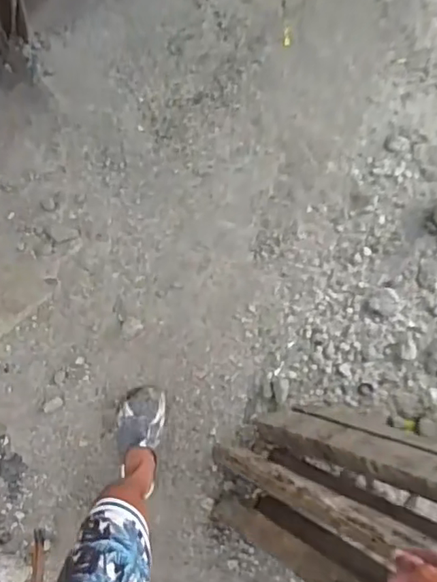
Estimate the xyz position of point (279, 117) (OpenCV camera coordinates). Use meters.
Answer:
(0.143, -0.444, 1.618)

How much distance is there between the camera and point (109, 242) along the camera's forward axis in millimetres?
1393

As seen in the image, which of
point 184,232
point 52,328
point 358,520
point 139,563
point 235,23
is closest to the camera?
point 139,563

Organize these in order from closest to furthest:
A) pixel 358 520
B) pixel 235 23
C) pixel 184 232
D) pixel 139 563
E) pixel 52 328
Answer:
pixel 139 563 → pixel 358 520 → pixel 52 328 → pixel 184 232 → pixel 235 23

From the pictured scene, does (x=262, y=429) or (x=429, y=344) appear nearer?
(x=262, y=429)

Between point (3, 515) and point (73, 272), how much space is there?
2.078 feet

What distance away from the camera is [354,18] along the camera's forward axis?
177.0 centimetres

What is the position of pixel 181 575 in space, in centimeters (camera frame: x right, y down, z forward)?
(-8.3, 69.2, 119.9)

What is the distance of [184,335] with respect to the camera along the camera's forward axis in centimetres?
136.7

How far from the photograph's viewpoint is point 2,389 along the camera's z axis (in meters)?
1.228

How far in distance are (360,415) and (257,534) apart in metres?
0.443

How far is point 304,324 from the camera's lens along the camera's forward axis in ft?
4.712

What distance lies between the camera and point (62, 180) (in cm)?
142.8

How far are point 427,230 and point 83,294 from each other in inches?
35.97

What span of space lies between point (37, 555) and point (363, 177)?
1294mm

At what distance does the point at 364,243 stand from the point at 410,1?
30.10 inches

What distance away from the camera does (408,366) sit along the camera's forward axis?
1448mm

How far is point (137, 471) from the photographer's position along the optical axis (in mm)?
1145

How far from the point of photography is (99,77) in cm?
151.8

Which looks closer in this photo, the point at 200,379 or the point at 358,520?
the point at 358,520

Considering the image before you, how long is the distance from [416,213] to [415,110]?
0.312 meters

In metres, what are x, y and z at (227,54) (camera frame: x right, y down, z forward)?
(0.001, -0.624, 1.645)
